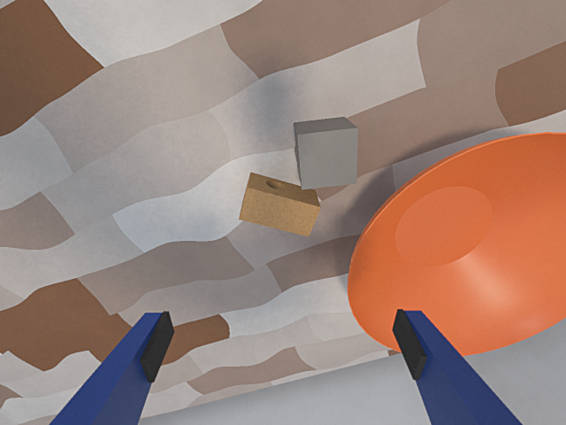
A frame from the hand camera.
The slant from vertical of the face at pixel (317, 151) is 90 deg.
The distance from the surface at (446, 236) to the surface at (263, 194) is 20.4 cm.
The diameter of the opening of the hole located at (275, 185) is 1.8 cm.
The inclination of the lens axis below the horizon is 61 deg.
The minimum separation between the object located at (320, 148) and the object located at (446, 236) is 2.5 cm.
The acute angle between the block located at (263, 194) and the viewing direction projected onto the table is 70 deg.
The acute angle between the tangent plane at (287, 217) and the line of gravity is 90 deg.
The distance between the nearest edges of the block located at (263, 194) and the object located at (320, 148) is 1.4 cm.
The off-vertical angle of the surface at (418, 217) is 90 deg.
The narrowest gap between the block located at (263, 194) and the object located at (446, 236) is 3.9 cm.
